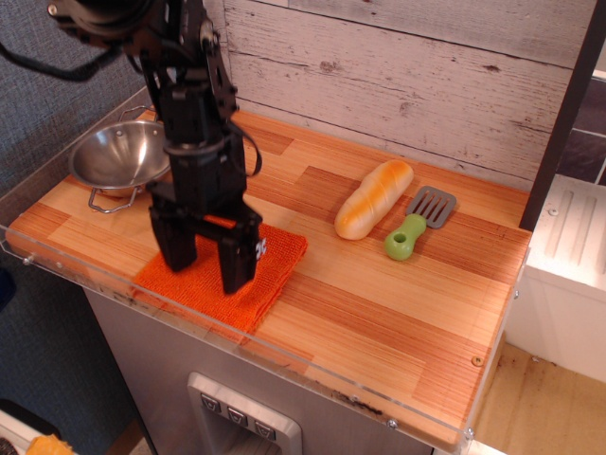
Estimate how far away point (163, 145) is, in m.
0.369
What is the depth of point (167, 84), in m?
0.378
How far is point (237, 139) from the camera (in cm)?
39.4
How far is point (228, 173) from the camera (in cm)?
39.7
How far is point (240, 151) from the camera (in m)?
0.400
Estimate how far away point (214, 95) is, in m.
0.351
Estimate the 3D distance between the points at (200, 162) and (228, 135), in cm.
3.1
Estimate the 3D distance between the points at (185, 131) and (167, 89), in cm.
2.7
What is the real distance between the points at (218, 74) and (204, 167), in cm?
5.9
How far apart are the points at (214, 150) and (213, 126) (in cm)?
1.7
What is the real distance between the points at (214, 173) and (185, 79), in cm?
6.4
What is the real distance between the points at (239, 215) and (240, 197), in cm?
2.5
